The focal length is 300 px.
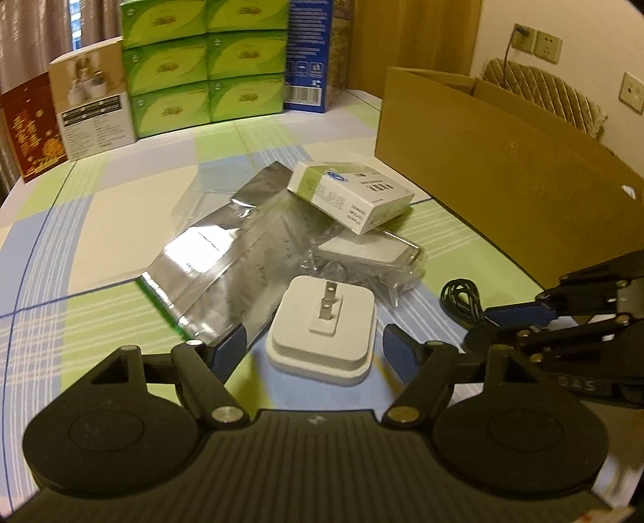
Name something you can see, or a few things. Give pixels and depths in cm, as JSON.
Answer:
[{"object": "tablecloth", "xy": [101, 209], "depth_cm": 27.5}]

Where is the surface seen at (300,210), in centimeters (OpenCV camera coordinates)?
(-1.2, -3.4, 22.1)

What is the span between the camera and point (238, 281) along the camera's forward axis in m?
0.18

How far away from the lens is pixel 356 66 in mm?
623

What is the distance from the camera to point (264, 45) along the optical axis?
38.9cm

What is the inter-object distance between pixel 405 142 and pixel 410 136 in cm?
1.1

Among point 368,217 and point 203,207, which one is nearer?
point 368,217

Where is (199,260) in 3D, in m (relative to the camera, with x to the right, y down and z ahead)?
(-0.074, 0.003, 0.180)

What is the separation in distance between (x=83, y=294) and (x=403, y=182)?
355mm

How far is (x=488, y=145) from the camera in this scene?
0.23 metres

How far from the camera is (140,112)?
14.90 inches

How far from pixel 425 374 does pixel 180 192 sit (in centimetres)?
30.7

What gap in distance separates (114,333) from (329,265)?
163 mm

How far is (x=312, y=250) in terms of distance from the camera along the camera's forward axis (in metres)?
0.20

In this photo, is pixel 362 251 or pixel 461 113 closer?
pixel 362 251

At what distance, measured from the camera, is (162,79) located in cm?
35.8

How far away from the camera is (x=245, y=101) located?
0.45 m

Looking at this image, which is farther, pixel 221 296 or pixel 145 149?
pixel 145 149
